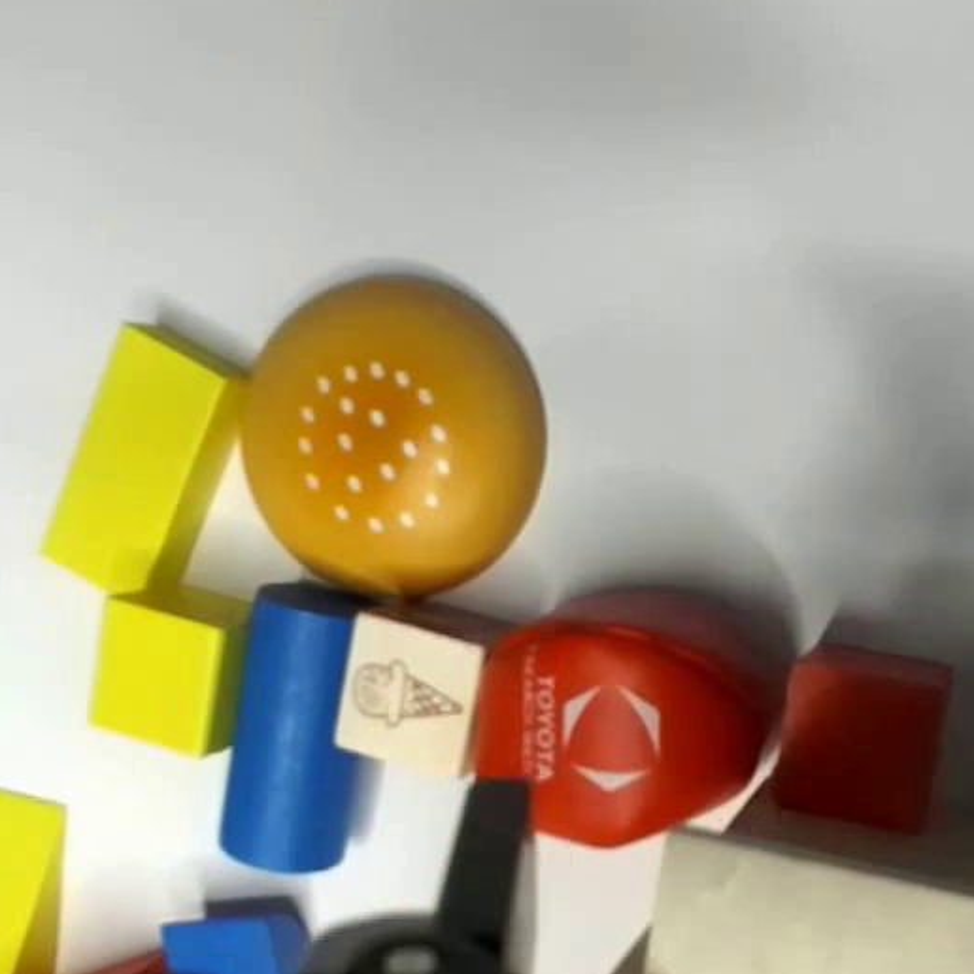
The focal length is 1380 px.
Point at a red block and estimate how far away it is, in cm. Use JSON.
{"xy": [869, 701], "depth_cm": 26.0}
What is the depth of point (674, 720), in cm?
25.9
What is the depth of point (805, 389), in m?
0.28
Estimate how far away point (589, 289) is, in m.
0.29
